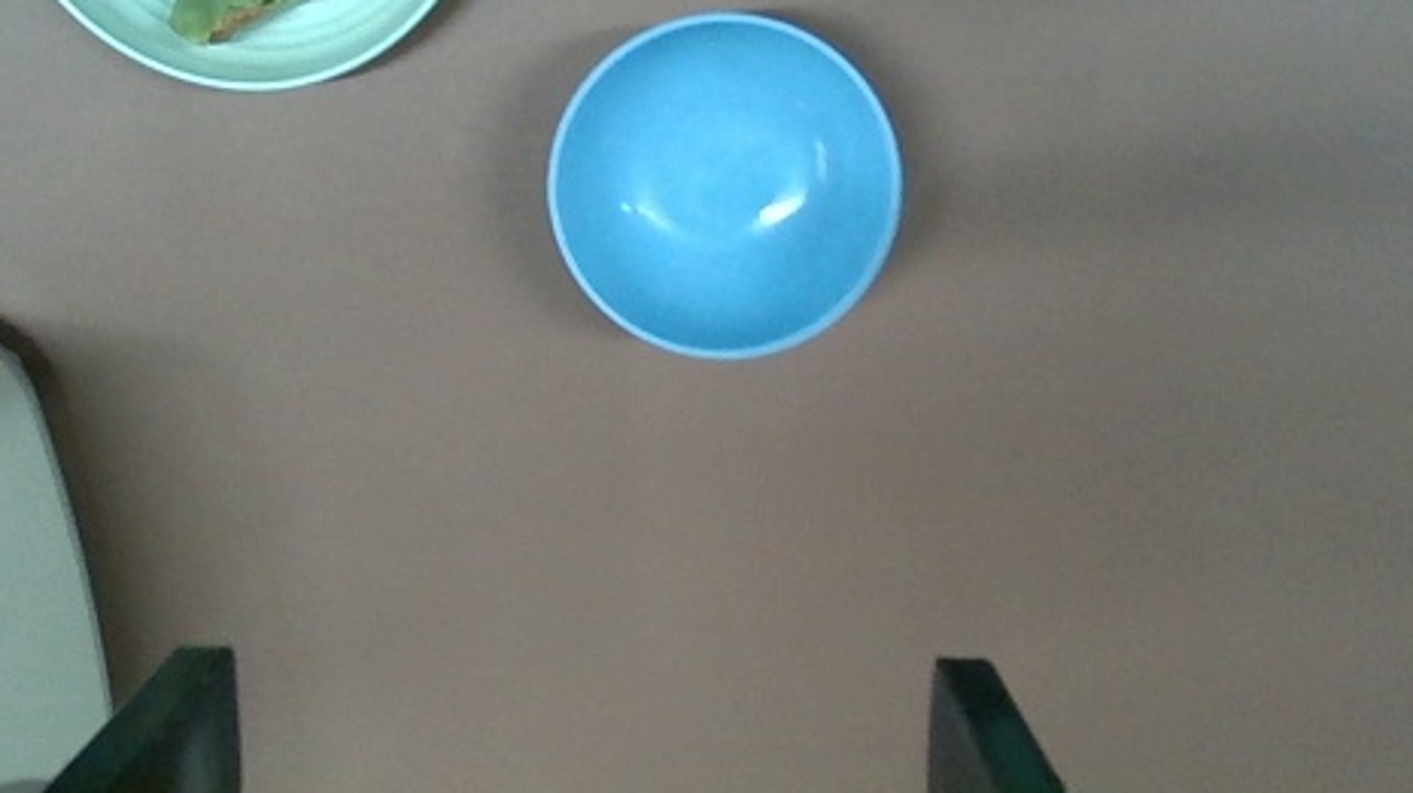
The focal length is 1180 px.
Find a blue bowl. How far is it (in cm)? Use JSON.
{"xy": [727, 156], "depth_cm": 49.3}
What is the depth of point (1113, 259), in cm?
51.0
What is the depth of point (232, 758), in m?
0.149
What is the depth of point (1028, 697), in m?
0.577
